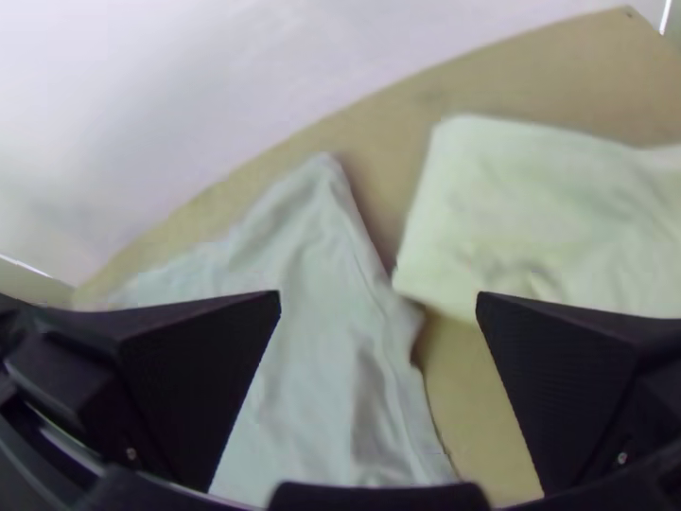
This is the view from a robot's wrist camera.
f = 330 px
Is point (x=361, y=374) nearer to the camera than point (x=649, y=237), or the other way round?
Point (x=649, y=237)
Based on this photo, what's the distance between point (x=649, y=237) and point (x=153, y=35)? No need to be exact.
53 cm
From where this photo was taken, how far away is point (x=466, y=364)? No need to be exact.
22 cm
